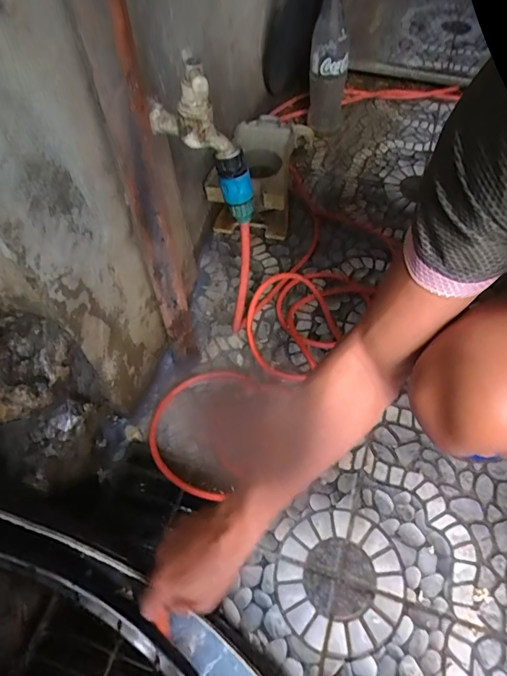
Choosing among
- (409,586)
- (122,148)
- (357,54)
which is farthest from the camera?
(357,54)

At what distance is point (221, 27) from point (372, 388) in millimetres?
690

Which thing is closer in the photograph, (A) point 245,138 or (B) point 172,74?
(B) point 172,74

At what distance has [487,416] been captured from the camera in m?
0.312

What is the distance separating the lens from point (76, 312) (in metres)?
0.502

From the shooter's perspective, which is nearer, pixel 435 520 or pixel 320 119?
pixel 435 520

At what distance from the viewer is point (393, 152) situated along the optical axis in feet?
3.384

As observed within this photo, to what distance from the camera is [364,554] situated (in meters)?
0.588

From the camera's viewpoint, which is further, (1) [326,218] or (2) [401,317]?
(1) [326,218]

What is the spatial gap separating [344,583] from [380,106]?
1.095 m

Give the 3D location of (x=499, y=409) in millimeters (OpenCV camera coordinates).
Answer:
(176, 51, 310)

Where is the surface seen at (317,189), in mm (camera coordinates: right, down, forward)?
(146, -338, 989)

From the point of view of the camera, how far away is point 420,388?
1.178 feet

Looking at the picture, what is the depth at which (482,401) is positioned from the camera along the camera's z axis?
1.032ft

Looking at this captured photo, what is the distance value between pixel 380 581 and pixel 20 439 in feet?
1.560

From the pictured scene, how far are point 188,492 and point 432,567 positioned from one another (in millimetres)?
346

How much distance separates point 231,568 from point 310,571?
0.168 meters

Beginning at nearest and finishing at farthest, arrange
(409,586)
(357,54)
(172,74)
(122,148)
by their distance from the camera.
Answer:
(122,148)
(409,586)
(172,74)
(357,54)

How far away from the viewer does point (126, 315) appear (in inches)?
23.96

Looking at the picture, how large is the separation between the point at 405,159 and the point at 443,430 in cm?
85.7

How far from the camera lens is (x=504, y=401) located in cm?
31.0

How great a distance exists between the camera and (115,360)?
0.609m

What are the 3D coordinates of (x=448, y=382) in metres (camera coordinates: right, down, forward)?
(0.149, 0.034, 0.332)
